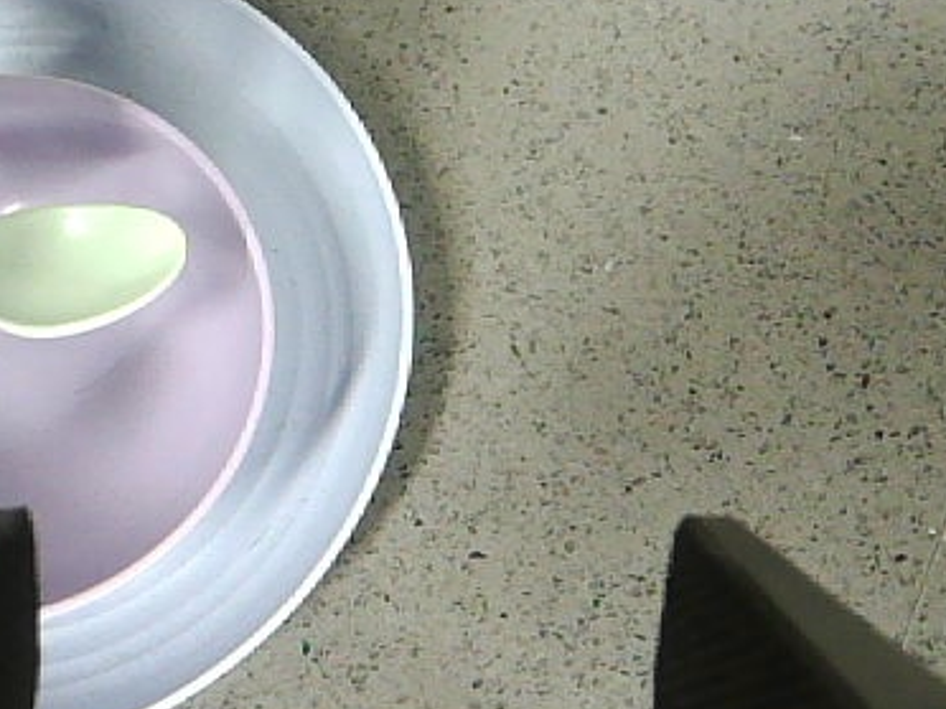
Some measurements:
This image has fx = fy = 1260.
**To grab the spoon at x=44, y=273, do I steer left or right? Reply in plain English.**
Aligning the TCP with the spoon at x=44, y=273 requires a shift to the left.

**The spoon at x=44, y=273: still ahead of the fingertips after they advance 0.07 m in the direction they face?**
Yes.

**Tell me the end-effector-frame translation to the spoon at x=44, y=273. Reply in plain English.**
The hand-frame displacement from the fingertips to the spoon at x=44, y=273 is 0.068 m to the left, 0.026 m down and 0.158 m forward.

